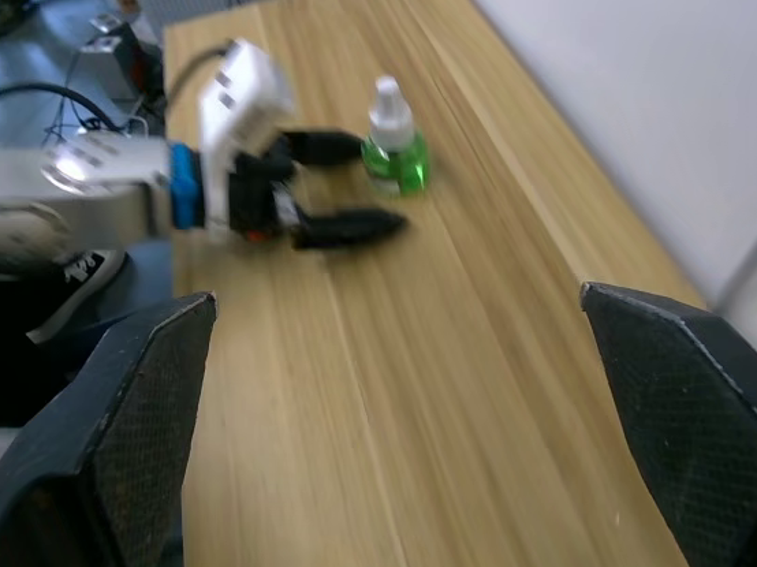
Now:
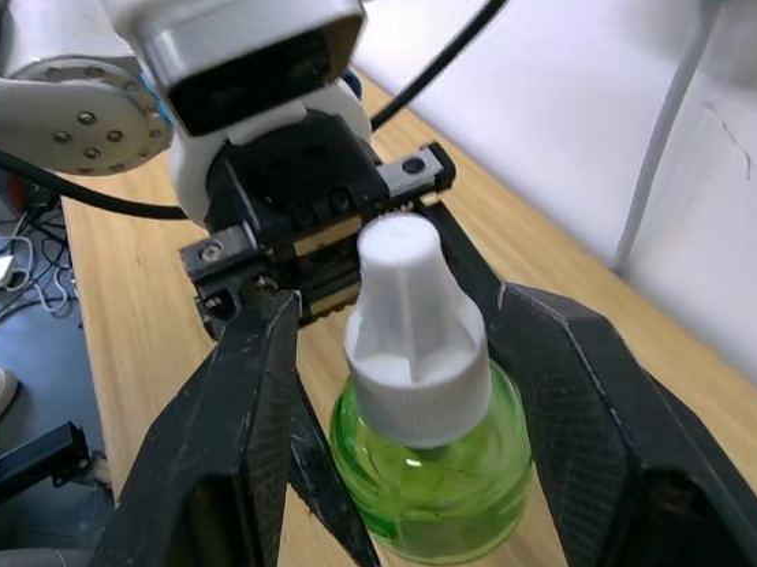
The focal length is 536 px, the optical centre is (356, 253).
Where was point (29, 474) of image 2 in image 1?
hidden
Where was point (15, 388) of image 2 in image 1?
[123, 258]
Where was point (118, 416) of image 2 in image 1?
hidden
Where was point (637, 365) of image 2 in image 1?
on the gripper
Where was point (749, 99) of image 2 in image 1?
out of view
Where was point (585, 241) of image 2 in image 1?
[686, 270]
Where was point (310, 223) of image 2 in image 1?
moved
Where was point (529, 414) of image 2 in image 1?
on the gripper
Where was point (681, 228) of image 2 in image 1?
out of view
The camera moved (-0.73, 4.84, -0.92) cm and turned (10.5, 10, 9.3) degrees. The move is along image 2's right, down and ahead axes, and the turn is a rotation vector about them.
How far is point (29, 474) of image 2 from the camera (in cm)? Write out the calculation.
In image 1: hidden, so can't triangulate
Estimated depth ≈ 81.1 cm
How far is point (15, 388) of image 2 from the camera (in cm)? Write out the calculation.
In image 1: (123, 258)
Lens distortion: small
With the camera's turn undone = (123, 258) rotated by (-10.5, -10, -9.3) degrees = (6, 414)
Shift in y = 414 - 388 = 26 px
Pixels from centre = 414 - 253 = 161 px
Depth = (focal length · move down - pixels from centre · move ahead) / shift = (536 · 4.84 - 161 · (-0.92)) / 26 = (2594.24 - (-148.12)) / 26 = 2742.36 / 26 = 105.5 cm
